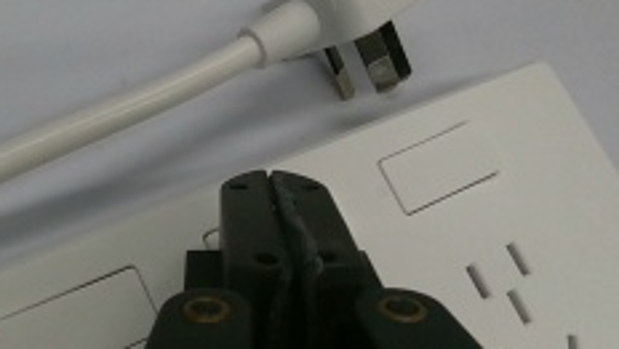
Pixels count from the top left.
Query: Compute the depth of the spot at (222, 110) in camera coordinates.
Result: 15.4 cm
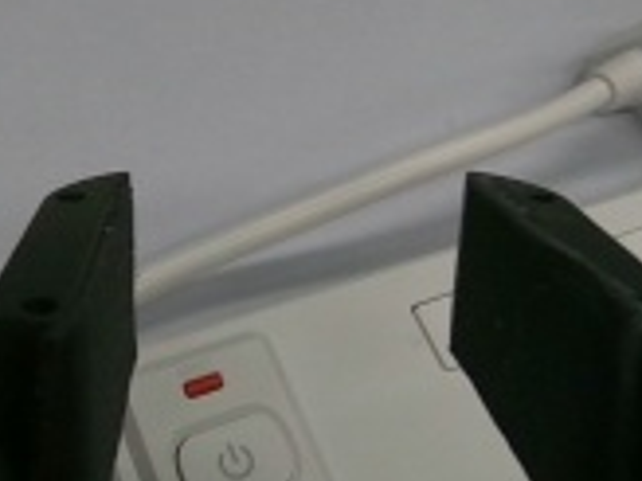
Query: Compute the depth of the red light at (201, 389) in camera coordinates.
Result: 14.3 cm
